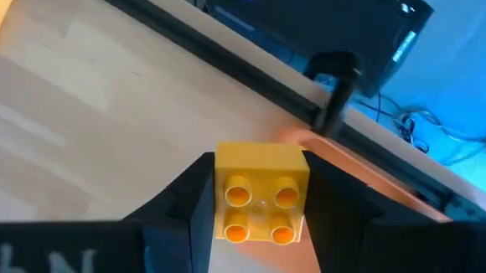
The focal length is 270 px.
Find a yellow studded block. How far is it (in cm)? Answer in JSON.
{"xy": [261, 169], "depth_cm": 8.9}
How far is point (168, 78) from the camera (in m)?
0.28
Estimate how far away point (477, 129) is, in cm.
114.8
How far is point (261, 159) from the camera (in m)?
0.09
